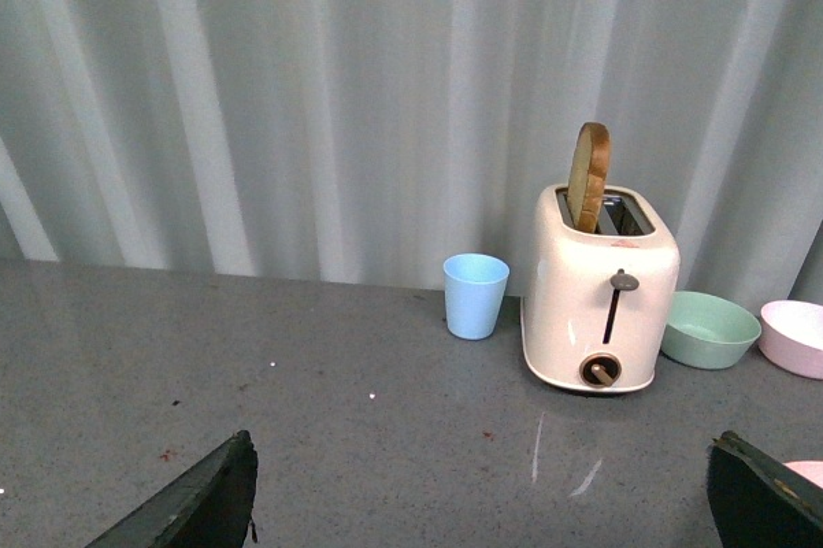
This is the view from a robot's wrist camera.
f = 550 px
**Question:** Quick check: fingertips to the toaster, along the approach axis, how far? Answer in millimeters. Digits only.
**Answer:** 374

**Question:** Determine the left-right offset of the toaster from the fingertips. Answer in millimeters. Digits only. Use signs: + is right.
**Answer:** 146

